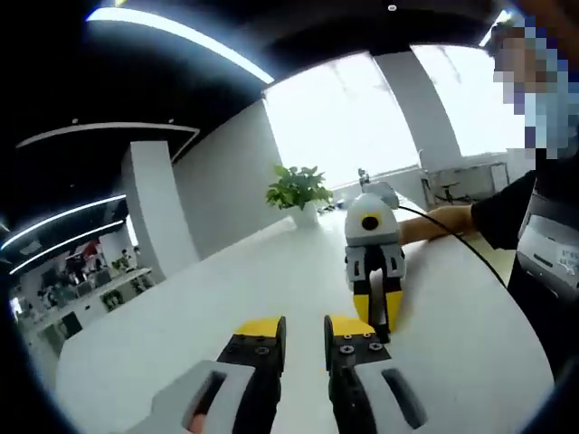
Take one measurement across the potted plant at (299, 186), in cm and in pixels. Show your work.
True span ≈ 26.8 cm
Endpoints: (286, 209), (311, 168)
Span in pixels = √((311 - 286)² + (209 - 168)²) = 48 px
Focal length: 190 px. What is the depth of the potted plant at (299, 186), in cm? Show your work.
Depth = focal length × true span / span in pixels = 190 × 26.8 / 48 = 106.1 cm
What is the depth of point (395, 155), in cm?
209.3
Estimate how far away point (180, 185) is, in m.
3.341
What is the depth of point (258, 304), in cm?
34.8
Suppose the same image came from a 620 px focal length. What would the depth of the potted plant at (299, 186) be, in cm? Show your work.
Depth = focal length × true span / span in pixels = 620 × 26.8 / 48 = 346.2 cm
